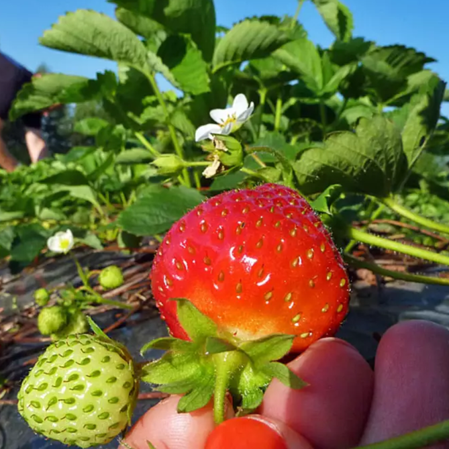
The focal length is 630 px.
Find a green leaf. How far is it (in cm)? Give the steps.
Location: (356, 160)
Opposite edges: (296, 174), (402, 150)
Apparent size = √((402 − 296)² + (174 − 150)²) = 109 px
Real size ≈ 5.1 cm
Distance = focal length × real size / apparent size = 630 × 5.1 / 109 = 29.5 cm
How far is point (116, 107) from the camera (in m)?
0.482
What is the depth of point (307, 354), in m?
0.228
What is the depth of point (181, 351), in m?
0.215
